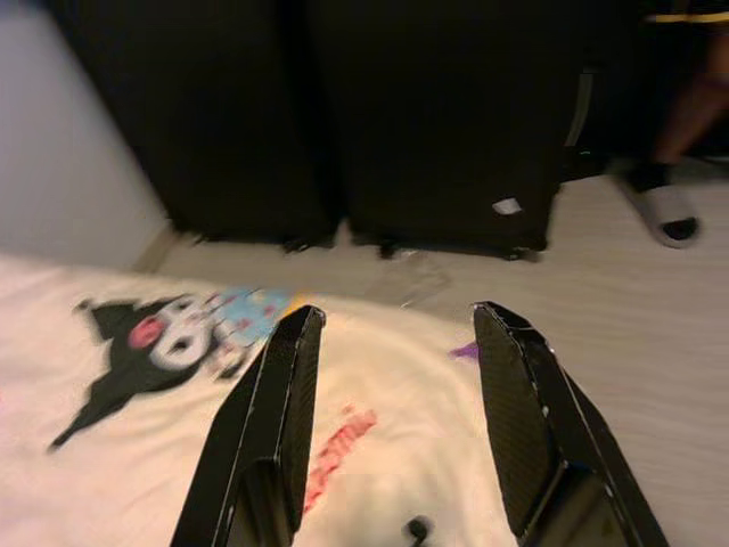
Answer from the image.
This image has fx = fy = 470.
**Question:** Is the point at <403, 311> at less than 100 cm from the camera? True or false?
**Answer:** true

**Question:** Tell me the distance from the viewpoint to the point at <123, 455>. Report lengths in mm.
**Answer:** approx. 471 mm

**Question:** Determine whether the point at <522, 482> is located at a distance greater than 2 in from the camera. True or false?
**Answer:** true

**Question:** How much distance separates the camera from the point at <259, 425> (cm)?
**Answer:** approx. 7.3 cm

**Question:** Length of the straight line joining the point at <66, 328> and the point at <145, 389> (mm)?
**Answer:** approx. 168 mm

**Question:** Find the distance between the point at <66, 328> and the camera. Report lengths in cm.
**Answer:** approx. 59.7 cm

